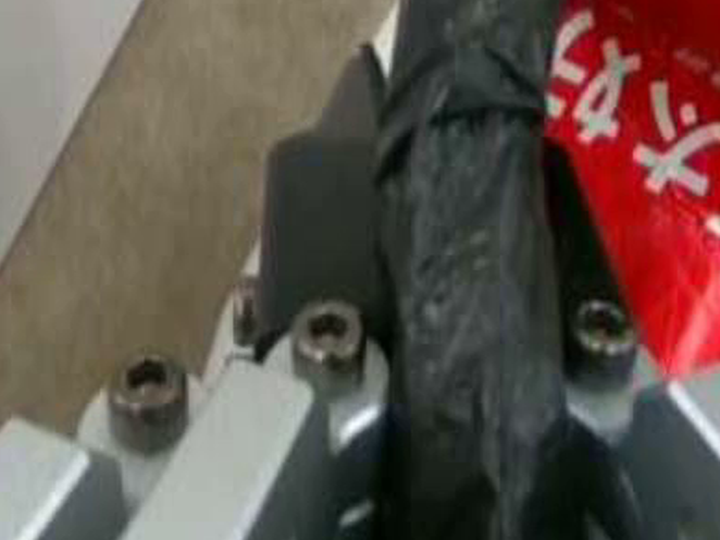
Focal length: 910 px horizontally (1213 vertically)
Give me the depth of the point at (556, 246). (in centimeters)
I'd say 10.7 centimeters.
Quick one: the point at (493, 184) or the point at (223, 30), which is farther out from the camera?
The point at (223, 30), by depth.
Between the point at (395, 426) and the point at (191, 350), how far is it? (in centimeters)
I'd say 43.1 centimeters.
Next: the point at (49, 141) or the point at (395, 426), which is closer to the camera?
The point at (395, 426), I think.
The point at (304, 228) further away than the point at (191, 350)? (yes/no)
No.
